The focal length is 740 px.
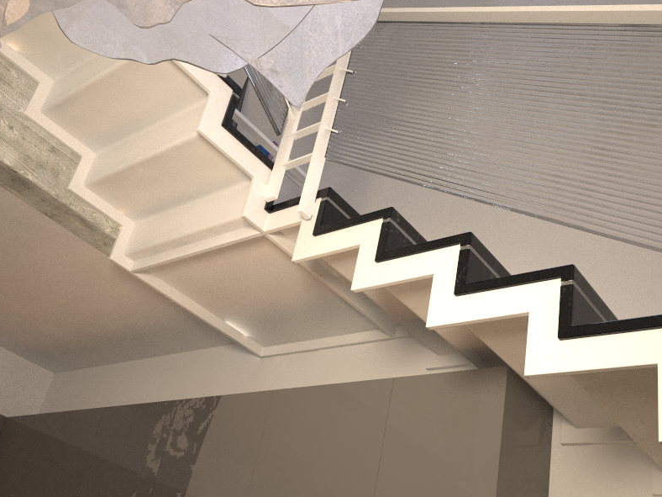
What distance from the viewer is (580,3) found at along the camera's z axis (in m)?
3.72

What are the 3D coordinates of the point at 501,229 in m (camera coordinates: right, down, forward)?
(0.73, -0.08, 3.25)

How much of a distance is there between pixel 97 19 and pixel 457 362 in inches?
93.2

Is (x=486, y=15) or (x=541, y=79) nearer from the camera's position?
(x=541, y=79)

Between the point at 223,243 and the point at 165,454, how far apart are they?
42.4 inches

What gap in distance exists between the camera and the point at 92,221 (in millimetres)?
3165

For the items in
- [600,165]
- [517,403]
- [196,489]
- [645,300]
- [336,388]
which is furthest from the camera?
[196,489]

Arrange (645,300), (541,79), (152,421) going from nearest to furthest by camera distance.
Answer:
(541,79) < (645,300) < (152,421)

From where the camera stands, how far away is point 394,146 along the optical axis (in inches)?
95.5

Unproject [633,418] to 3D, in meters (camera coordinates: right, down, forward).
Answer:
(0.78, 0.44, 1.95)

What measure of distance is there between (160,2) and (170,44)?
0.47 feet

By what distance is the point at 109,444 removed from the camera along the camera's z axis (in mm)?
3582

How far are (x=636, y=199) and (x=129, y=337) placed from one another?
124 inches

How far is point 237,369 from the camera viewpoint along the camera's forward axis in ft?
12.7

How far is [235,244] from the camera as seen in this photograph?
296 cm

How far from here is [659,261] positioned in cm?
271

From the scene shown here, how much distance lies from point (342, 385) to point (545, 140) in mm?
1256

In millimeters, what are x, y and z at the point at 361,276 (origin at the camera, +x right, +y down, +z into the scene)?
(93, 85, 2274)

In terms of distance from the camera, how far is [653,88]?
1.90 metres

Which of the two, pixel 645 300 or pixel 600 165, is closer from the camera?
pixel 600 165

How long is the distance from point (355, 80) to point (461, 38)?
0.44 metres

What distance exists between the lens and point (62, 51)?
9.72 ft
